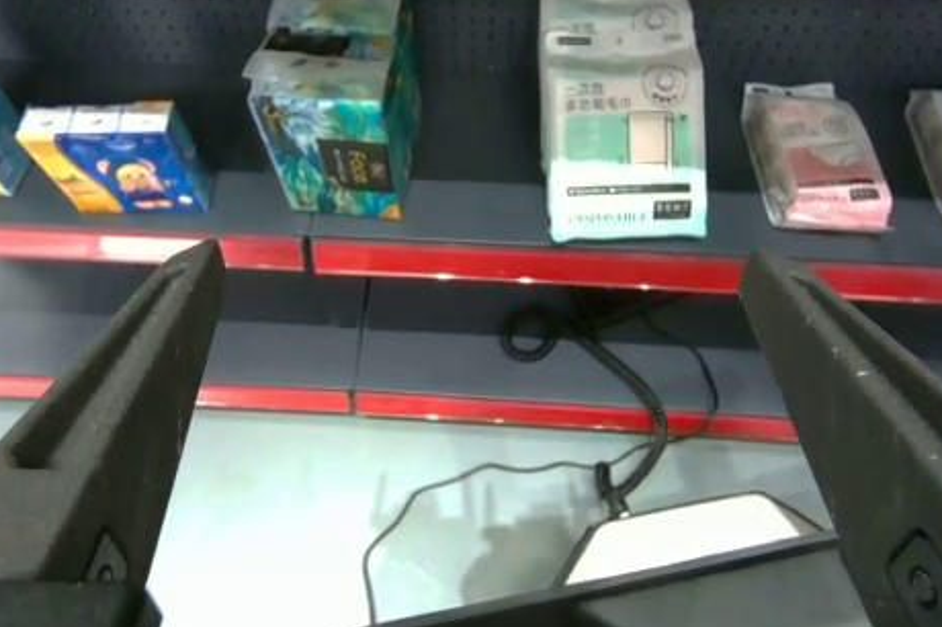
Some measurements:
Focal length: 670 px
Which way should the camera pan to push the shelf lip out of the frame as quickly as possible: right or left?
Left.
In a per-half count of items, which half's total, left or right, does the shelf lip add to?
Right.
